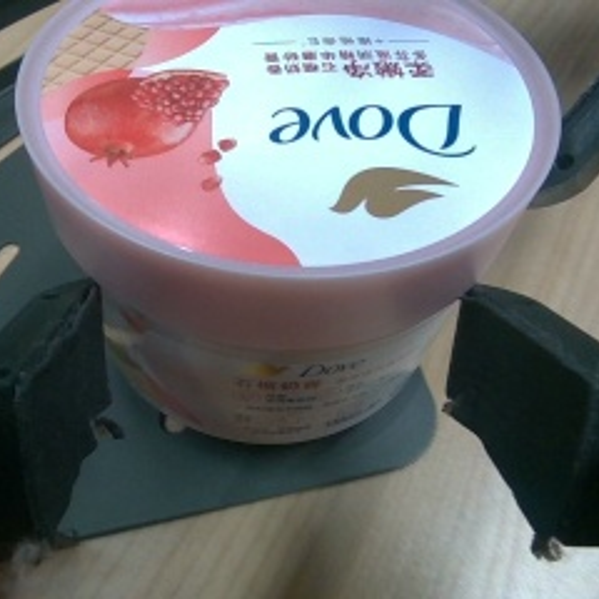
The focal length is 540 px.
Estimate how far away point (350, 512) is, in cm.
13.5
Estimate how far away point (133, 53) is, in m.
0.085
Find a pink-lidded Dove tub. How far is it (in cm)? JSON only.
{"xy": [290, 150], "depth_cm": 7.5}
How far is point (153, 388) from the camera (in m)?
0.105
